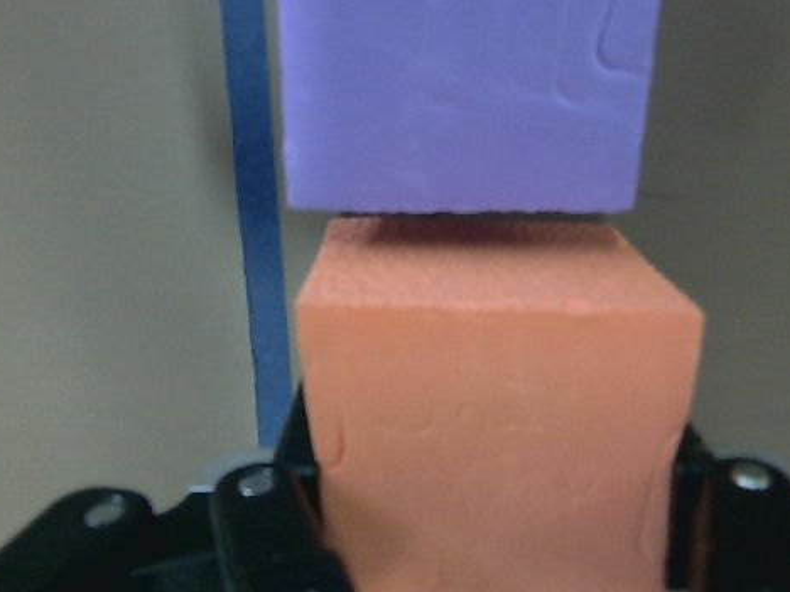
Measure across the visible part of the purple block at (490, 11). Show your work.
True span ≈ 5.7 cm
Edge pixels: (279, 11), (659, 11)
Apparent span = 659 − 279 = 380 px
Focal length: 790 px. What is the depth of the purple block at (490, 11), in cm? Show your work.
Distance from the camera = focal length × true span ÷ apparent span = 790 × 5.7 ÷ 380 = 11.8 cm
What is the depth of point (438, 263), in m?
0.133
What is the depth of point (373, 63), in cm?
11.9
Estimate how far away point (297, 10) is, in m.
0.117
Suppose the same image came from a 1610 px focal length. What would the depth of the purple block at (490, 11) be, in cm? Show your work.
Distance from the camera = focal length × true span ÷ apparent span = 1610 × 5.7 ÷ 380 = 24.1 cm
